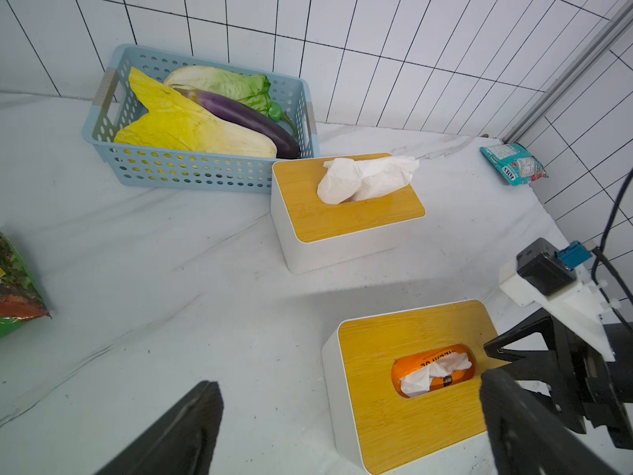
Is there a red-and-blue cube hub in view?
no
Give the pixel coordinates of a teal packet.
(514, 164)
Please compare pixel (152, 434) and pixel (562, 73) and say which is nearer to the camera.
In the comparison between pixel (152, 434) and pixel (562, 73), the closer to the camera is pixel (152, 434).
